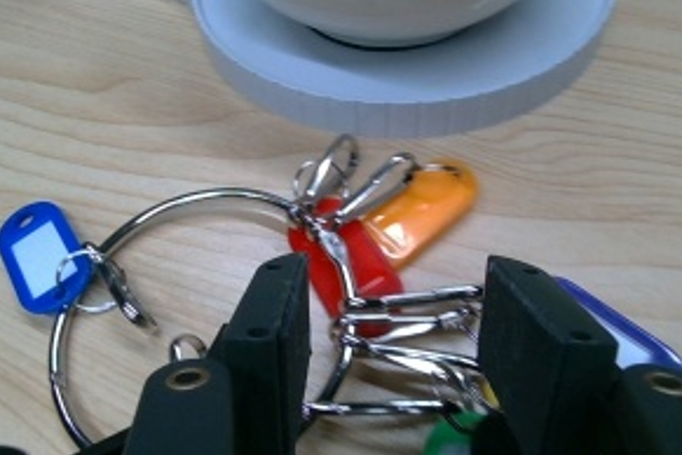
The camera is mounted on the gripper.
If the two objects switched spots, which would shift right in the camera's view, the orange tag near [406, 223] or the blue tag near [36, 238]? the blue tag
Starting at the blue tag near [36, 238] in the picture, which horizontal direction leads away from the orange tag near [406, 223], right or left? left
